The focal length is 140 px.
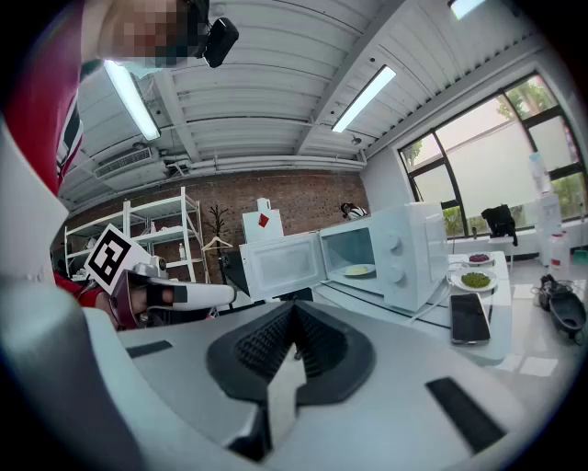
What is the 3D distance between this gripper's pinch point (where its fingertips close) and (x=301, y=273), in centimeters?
46.4

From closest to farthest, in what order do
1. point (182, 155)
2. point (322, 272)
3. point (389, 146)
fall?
point (322, 272), point (182, 155), point (389, 146)

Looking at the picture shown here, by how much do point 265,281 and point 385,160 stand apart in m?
3.207

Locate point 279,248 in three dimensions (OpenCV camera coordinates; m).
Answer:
(-0.072, 0.075, 0.539)

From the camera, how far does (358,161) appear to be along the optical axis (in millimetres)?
2622

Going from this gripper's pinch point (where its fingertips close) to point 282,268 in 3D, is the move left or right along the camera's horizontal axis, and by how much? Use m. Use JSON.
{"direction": "left", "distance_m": 0.054}

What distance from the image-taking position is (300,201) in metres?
2.499

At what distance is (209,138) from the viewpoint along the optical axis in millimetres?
1609

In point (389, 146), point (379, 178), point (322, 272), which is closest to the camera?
point (322, 272)

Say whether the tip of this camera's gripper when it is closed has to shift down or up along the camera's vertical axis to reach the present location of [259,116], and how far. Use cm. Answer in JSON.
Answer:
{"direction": "up", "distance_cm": 158.3}

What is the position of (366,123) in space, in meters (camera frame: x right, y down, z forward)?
(1.182, -1.840, 1.905)

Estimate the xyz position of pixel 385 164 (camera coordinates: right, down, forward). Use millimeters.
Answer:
(1834, -1376, 2460)

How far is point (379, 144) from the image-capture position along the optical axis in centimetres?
234.8

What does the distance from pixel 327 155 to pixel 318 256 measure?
9.259 ft

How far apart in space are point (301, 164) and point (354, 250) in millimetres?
2170

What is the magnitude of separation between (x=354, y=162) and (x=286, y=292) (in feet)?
9.558

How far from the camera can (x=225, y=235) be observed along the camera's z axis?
6.666 ft

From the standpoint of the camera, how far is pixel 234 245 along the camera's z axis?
6.739 ft

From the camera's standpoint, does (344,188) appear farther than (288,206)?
Yes

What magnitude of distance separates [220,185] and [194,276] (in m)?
1.512

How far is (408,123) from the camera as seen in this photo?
5.480 ft

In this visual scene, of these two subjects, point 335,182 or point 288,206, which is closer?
point 288,206

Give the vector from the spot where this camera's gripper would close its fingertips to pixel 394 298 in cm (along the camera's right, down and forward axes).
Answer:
(22.2, 10.0, 14.6)

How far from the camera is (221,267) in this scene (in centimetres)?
163.0

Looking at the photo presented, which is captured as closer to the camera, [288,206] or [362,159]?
[288,206]

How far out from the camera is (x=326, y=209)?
2634mm

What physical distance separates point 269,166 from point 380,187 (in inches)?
92.37
